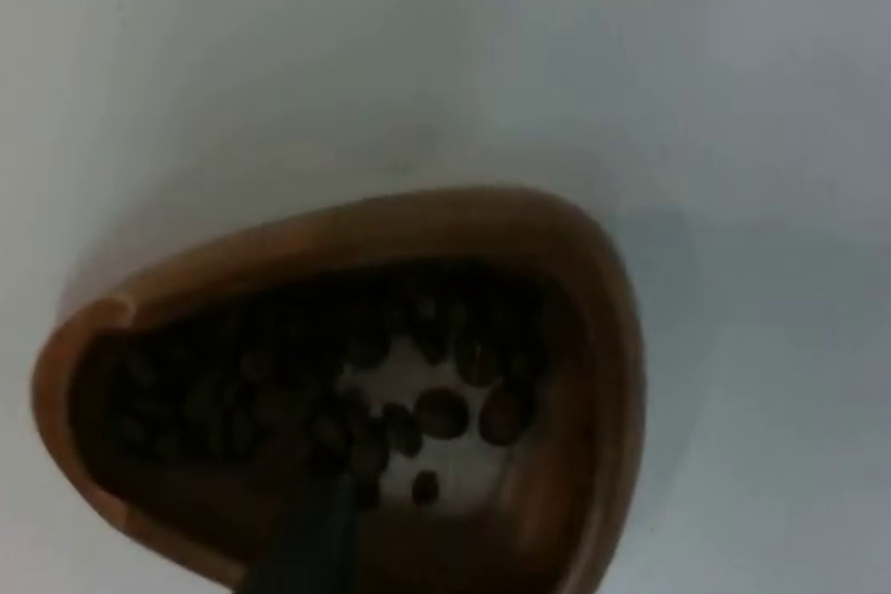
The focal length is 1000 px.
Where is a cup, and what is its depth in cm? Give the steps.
Location: (561, 348)
Edges: (35, 415), (643, 415)
Apparent size = 643 - 35 = 608 px
Real size ≈ 9.7 cm
Depth = focal length * real size / apparent size = 1000 * 9.7 / 608 = 16.0 cm
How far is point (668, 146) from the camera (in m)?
0.17
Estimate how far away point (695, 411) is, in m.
0.18
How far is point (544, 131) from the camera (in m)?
0.17
